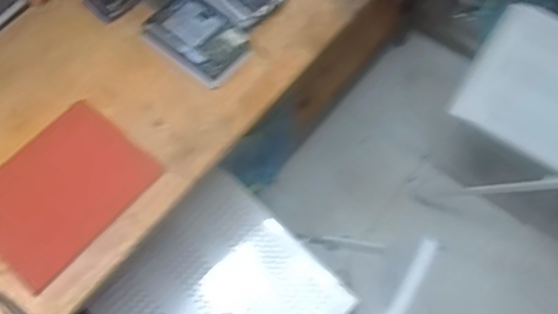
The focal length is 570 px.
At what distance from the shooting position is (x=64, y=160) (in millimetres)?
875

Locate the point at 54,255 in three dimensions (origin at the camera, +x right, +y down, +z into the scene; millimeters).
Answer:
(-320, 138, 797)

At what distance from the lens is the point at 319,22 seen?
38.48 inches

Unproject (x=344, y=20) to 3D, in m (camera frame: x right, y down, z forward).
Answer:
(0.113, -0.242, 0.991)

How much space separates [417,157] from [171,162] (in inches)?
37.97

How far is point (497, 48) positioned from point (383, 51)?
0.563m

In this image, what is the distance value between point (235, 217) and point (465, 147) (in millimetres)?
704

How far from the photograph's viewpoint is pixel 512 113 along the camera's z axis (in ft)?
4.033

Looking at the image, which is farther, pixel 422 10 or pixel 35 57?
pixel 422 10

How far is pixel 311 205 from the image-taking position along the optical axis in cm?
151.3

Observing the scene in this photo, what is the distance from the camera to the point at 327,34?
975mm

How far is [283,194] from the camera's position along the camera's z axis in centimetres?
150.3

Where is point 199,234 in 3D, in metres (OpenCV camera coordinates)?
(-0.203, 0.193, 1.427)

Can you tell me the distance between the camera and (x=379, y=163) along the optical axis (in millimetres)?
1627

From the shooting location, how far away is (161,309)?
4.442 feet

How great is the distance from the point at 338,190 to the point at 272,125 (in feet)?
1.483

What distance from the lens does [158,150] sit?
2.871 feet

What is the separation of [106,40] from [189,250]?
622mm

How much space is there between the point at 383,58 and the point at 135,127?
109.6 cm
